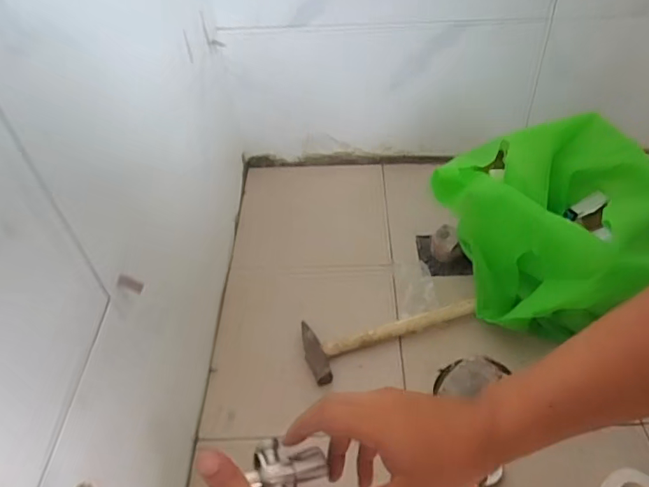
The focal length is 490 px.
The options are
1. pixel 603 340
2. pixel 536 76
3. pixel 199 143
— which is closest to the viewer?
pixel 603 340

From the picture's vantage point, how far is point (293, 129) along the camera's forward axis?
100.0cm

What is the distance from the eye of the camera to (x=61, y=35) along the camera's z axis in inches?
35.92

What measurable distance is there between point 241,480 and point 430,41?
2.505ft

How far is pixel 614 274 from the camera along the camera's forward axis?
0.533 metres

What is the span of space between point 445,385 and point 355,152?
0.563 m

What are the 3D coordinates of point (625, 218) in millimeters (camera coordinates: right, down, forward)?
(358, -29, 556)

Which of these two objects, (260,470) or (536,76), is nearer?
(260,470)

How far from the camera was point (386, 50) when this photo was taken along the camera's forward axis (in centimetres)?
86.7

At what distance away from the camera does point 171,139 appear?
0.999m

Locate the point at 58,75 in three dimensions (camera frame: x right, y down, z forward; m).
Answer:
(-0.487, -0.308, 0.940)

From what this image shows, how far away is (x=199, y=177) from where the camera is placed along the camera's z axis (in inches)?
41.54

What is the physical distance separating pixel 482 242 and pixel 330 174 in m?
0.468

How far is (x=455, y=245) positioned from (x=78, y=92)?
0.757 metres

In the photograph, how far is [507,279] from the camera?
64.3cm

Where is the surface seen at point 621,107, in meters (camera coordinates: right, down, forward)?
(0.590, -0.271, 0.928)

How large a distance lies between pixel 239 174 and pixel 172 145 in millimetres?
146

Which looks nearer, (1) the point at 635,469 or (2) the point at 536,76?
(1) the point at 635,469

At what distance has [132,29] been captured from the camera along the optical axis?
0.944 metres

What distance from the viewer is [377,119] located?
98.8 cm

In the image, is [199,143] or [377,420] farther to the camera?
[199,143]

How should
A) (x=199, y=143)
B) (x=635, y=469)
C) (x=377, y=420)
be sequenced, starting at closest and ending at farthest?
(x=377, y=420)
(x=635, y=469)
(x=199, y=143)

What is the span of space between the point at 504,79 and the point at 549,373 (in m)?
0.728
